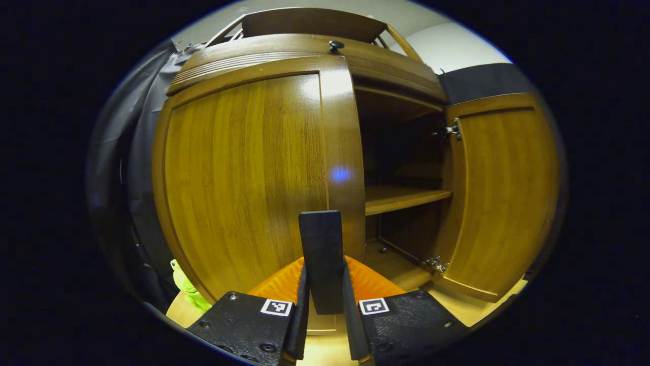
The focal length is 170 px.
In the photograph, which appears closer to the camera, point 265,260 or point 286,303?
point 286,303

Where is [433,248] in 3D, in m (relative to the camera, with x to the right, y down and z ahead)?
(0.296, 0.195, 0.335)

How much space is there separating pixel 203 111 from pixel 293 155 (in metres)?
0.152

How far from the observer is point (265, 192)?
0.171 m

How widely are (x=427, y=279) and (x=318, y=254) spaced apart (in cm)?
41.7

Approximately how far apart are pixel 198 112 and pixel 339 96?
18.8 centimetres

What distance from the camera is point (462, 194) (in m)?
0.251

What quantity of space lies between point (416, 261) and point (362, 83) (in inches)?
21.48

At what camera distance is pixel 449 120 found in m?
0.253

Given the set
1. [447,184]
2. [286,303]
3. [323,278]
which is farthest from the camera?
[447,184]

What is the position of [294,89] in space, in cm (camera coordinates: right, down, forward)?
(-3.8, -13.7, 17.0)

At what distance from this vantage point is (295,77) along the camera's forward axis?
169 millimetres

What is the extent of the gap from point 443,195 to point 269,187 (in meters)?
0.321

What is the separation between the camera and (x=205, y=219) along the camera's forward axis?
0.534 feet

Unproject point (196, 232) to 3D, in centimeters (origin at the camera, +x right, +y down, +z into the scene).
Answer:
(-17.4, 7.2, 16.1)

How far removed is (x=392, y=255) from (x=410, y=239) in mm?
112

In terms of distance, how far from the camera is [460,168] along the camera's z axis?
250 millimetres

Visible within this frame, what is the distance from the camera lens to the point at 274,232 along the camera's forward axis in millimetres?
173

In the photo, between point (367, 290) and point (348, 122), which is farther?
point (348, 122)

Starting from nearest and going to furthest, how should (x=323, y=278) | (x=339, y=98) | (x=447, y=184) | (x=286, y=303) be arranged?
(x=286, y=303) → (x=323, y=278) → (x=339, y=98) → (x=447, y=184)

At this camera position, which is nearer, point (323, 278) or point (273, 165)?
point (323, 278)

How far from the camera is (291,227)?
173mm

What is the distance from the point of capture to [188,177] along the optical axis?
156mm
